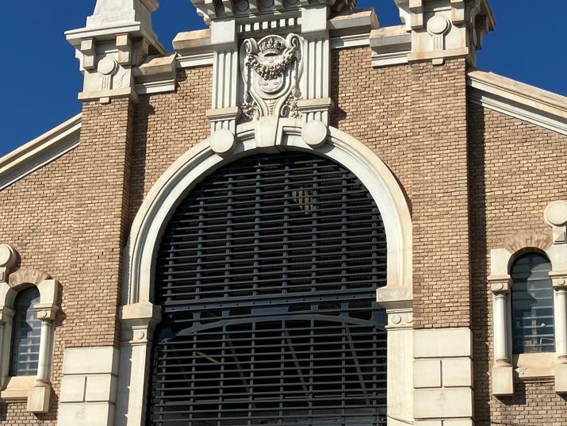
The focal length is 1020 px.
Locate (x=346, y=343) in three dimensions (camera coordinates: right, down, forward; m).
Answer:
(0.98, 2.03, 15.86)

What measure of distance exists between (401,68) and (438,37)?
779 millimetres

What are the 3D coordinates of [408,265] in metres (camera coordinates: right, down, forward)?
(1.94, 0.81, 15.72)

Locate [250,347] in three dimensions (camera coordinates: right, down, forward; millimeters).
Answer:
(-534, 2151, 16360)

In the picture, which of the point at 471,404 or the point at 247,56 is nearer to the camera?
the point at 471,404

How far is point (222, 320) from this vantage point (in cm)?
1655

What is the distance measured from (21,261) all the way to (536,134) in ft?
29.6

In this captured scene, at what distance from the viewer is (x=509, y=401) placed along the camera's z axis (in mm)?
14605

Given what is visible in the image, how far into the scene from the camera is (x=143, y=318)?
16.8 m

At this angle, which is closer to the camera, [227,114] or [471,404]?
[471,404]

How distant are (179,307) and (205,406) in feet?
5.51

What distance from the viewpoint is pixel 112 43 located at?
18.9m

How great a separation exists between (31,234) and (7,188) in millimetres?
1108

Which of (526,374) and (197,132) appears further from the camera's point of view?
(197,132)

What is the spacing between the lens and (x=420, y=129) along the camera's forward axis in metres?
16.5

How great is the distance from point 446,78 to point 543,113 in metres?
1.67

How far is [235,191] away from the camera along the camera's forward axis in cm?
1747

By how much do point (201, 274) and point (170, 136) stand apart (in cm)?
265

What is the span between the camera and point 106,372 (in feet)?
54.1

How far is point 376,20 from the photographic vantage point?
57.3 feet

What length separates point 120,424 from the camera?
1638 centimetres
